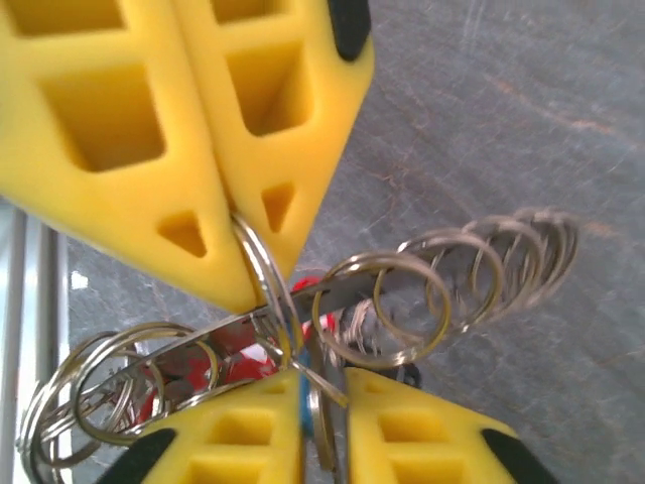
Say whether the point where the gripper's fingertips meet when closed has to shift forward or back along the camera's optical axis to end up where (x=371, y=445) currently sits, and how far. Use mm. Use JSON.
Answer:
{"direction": "back", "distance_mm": 33}

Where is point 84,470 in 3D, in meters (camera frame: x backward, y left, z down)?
(-0.204, 0.126, 0.121)

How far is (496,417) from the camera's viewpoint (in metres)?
0.212

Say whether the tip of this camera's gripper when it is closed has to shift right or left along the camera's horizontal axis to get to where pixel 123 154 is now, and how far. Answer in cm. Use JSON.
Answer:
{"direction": "left", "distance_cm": 2.9}

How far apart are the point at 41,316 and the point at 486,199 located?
12.49 inches

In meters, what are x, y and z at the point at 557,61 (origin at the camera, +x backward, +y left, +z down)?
(-0.388, -0.230, -0.177)

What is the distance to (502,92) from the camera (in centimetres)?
36.3

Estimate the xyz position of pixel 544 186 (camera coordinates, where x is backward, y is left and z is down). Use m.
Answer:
(-0.300, -0.167, -0.040)

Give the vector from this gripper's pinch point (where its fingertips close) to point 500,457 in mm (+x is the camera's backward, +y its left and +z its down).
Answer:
(37, -25, -4)

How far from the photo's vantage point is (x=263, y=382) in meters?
0.082

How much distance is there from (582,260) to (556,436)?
118mm

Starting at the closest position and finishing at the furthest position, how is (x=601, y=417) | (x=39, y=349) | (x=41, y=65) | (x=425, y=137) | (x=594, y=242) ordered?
(x=41, y=65) < (x=601, y=417) < (x=39, y=349) < (x=594, y=242) < (x=425, y=137)

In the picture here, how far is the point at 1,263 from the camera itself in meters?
0.275

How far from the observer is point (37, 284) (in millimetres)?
266

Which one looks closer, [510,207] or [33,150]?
[33,150]

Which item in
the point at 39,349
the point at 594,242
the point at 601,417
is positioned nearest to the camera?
the point at 601,417

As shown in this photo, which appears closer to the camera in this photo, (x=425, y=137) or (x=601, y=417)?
(x=601, y=417)

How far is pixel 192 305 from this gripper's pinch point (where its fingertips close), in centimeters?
18.1

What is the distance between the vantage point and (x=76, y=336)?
0.797 feet

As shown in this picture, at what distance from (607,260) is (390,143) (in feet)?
0.584

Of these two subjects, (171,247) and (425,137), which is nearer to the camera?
(171,247)

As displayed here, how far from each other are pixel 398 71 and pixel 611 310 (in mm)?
274

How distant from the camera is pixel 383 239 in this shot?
27.7 cm

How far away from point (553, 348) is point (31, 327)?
12.74 inches

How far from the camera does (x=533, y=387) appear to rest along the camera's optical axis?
0.220 metres

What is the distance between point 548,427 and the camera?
0.209 meters
